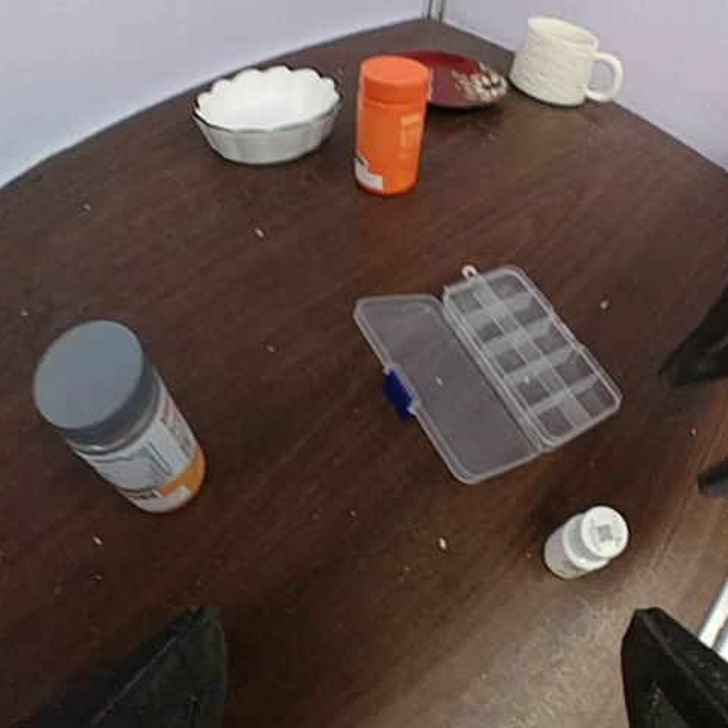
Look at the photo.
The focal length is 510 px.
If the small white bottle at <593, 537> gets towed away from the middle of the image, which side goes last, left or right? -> Left
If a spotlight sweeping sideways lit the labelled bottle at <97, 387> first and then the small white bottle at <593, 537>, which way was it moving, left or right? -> Right
